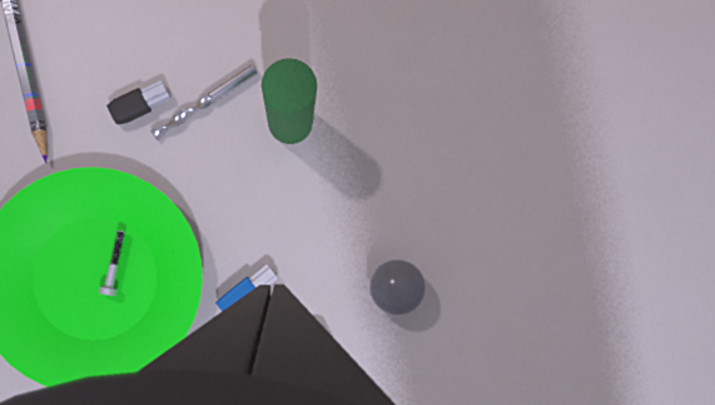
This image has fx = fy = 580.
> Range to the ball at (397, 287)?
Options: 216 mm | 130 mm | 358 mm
358 mm
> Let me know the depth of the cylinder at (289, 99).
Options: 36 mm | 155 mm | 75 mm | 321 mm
321 mm
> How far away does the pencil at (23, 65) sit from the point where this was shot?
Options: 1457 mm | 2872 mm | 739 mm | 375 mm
375 mm
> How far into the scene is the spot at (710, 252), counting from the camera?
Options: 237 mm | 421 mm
421 mm
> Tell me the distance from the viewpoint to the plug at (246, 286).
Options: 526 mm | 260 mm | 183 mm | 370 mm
370 mm
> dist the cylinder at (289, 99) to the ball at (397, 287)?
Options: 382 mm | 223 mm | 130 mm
130 mm
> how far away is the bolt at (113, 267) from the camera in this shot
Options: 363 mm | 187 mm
363 mm
